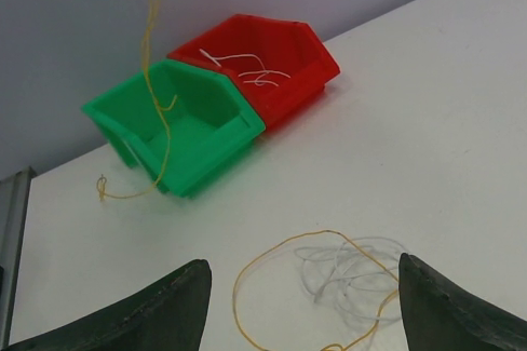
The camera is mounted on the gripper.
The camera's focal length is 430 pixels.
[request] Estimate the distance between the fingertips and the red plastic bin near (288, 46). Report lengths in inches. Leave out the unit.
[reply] 17.1
